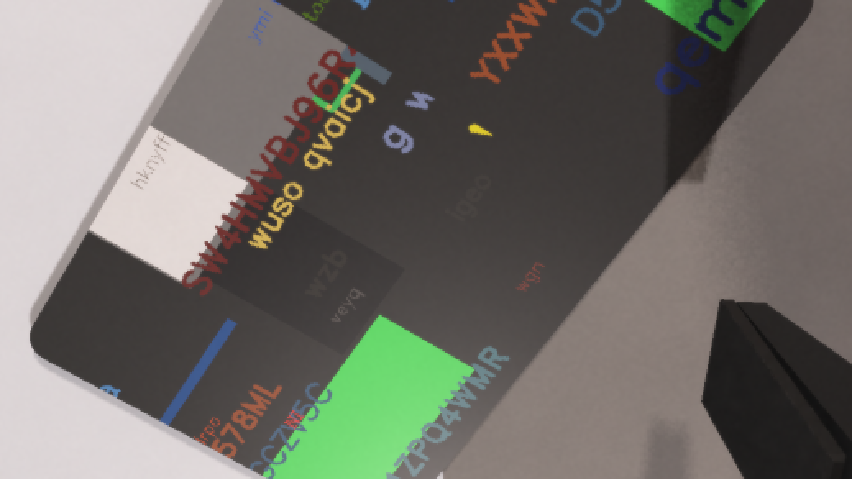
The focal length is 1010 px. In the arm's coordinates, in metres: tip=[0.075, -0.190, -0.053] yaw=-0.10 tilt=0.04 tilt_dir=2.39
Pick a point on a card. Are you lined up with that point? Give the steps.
Card: pixel (412, 138)
Going straight down, the gripper lands at: (254, 271)
Gap right in the picture ≈ 0.018 m
Gap up in the picture ≈ 0.017 m
Picture right, in the arm's axes = (cos(yaw), sin(yaw)) = (cos(-0.10), sin(-0.10)) = (0.995, -0.100)
Picture up, in the arm's axes = (-sin(yaw), cos(yaw)) = (0.100, 0.995)
Move = gap right × picture right + gap up × picture up = 0.018 × (0.995, -0.100) + 0.017 × (0.100, 0.995) = (0.020, 0.015) m
Target = tip + move = (0.075, -0.190) + (0.020, 0.015) = (0.095, -0.175) m
Length of the move = √(0.020² + 0.015²) = 0.025 m
Lined up (within 0.02 m)? 0.025 ≥ 0.02, so no
